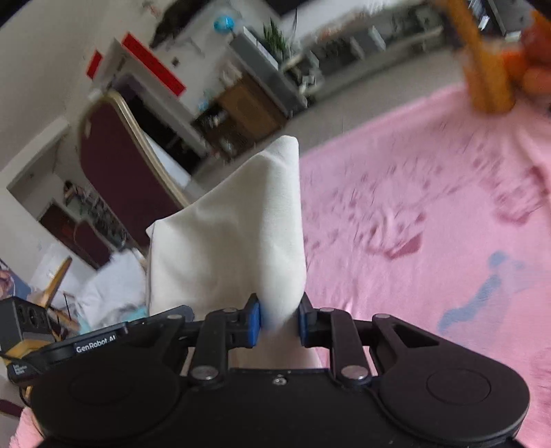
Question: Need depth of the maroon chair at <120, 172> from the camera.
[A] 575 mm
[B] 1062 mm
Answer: A

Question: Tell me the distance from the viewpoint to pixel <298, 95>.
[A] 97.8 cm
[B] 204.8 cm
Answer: B

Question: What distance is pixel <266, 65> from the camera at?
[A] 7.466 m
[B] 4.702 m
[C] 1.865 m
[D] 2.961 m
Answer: C

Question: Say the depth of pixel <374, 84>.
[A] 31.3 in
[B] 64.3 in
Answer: B

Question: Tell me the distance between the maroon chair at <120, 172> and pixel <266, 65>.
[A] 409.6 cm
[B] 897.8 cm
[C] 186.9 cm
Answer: C

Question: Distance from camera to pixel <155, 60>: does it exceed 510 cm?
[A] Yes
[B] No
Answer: B

